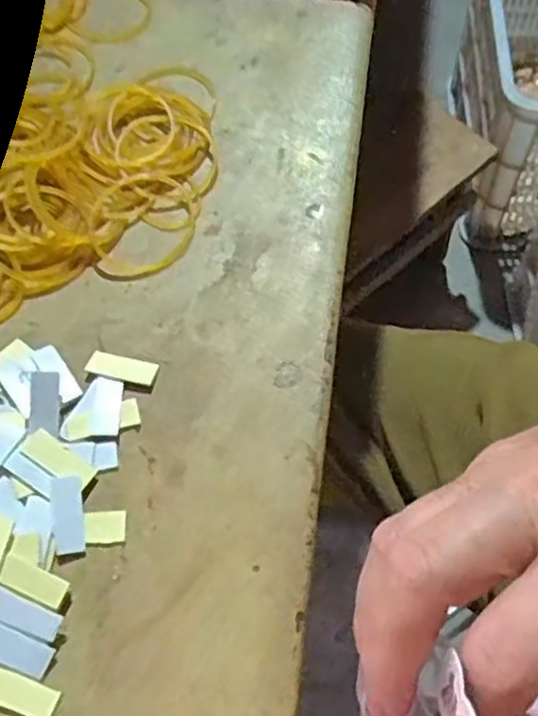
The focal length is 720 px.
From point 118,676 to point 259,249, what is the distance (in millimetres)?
179

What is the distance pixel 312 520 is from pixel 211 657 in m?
0.059

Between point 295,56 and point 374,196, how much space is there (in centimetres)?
57.0

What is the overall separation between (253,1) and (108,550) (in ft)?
0.947

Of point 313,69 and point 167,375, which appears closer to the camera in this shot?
point 167,375

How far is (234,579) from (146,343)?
0.104 metres

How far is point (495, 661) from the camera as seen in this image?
174mm

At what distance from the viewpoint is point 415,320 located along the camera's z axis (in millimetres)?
1115

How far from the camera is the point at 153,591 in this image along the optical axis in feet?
0.853

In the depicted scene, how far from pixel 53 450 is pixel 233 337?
0.084 meters

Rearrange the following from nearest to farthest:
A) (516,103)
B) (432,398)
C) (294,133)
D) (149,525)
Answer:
(149,525) → (294,133) → (432,398) → (516,103)

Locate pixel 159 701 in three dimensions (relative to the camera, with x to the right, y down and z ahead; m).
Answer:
(-0.037, 0.115, 0.245)

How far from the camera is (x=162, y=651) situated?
0.821ft

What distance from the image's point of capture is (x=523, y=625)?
6.86 inches

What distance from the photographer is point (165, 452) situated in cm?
28.3

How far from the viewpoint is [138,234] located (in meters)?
0.329

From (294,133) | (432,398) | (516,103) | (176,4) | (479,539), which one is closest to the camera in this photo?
(479,539)

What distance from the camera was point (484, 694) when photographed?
17.6 centimetres

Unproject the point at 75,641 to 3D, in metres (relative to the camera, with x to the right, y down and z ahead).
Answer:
(-0.067, 0.098, 0.254)

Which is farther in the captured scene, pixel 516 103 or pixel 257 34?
pixel 516 103

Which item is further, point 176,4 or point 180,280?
point 176,4

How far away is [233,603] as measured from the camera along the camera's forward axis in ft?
0.841

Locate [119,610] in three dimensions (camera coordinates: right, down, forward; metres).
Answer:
(-0.052, 0.089, 0.258)
